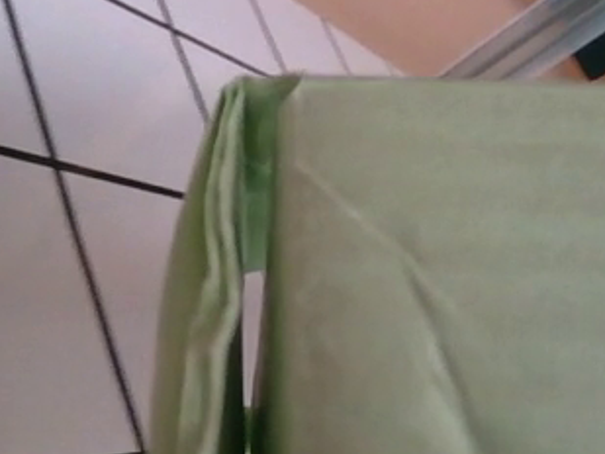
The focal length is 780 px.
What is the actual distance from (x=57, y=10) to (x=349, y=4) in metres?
0.347

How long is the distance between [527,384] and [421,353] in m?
0.011

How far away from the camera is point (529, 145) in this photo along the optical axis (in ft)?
0.344

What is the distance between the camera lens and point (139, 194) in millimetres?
277

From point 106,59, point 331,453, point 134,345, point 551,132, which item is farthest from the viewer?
point 106,59

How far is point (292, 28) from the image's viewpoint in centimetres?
50.9

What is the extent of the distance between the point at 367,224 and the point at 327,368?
0.064ft

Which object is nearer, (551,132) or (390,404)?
(390,404)

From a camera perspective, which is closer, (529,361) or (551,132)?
(529,361)

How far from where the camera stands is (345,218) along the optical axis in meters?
0.088

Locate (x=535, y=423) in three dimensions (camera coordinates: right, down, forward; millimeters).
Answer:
(22, 19, 75)

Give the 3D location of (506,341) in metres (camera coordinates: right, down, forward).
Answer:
(0.021, 0.012, 0.081)

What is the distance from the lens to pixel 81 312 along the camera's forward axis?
221mm

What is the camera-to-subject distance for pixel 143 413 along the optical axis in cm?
21.9

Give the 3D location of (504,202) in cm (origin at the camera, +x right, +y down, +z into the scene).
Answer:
(2.4, -0.3, 9.5)

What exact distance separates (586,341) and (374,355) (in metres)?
0.024

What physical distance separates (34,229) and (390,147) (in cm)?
15.5

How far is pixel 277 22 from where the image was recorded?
0.491 meters

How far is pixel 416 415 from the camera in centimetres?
7.2

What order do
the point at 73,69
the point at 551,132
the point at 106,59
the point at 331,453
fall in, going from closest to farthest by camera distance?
the point at 331,453 → the point at 551,132 → the point at 73,69 → the point at 106,59

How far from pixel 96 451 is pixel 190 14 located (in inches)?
10.11

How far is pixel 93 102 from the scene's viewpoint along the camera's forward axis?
285 millimetres

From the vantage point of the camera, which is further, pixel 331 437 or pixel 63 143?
pixel 63 143
